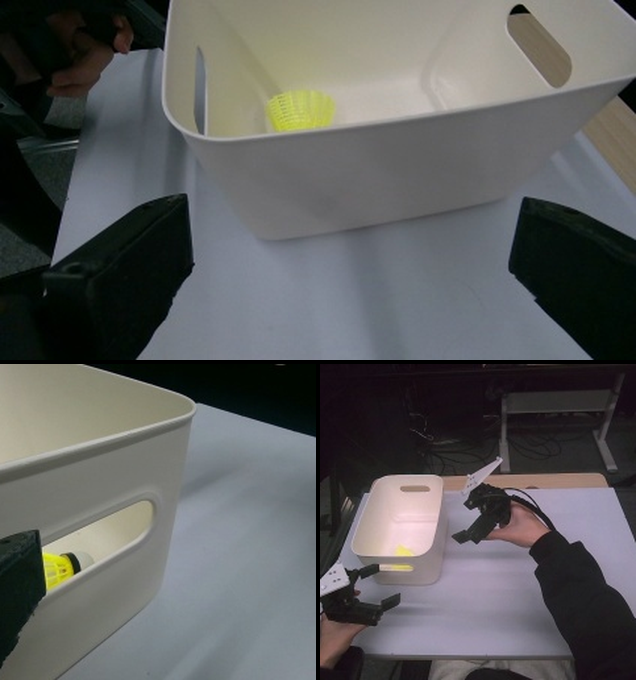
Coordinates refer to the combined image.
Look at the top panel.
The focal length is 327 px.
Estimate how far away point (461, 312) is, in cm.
24.0
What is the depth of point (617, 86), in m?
0.159
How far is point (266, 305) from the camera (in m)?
0.247
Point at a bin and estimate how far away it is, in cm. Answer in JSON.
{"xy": [391, 173], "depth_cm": 19.2}
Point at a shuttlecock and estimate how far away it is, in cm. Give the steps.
Pixel: (300, 110)
Edge pixels: (266, 111), (335, 111)
Apparent size = 335 - 266 = 69 px
Physical size ≈ 7.1 cm
Depth = focal length × physical size / apparent size = 327 × 7.1 / 69 = 33.6 cm
